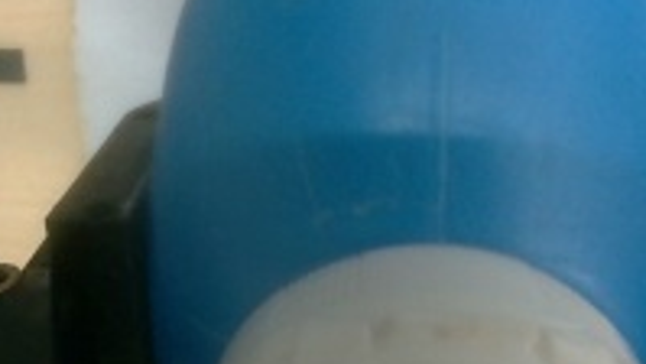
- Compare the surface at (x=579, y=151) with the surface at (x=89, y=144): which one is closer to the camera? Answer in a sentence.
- Looking at the surface at (x=579, y=151) and the surface at (x=89, y=144), the camera sits closer to the surface at (x=579, y=151).
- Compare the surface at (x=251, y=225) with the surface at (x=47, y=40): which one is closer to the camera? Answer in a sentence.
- Looking at the surface at (x=251, y=225) and the surface at (x=47, y=40), the camera sits closer to the surface at (x=251, y=225).
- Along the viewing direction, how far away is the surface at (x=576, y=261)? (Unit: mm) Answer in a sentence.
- In this image, the depth of the surface at (x=576, y=261) is roughly 67 mm.
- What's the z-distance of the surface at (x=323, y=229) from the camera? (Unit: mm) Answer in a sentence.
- The surface at (x=323, y=229) is at a depth of 67 mm.
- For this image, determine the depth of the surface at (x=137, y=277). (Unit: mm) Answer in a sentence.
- The picture puts the surface at (x=137, y=277) at a depth of 78 mm.
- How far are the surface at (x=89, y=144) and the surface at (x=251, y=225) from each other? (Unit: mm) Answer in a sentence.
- The direct distance between the surface at (x=89, y=144) and the surface at (x=251, y=225) works out to 394 mm.
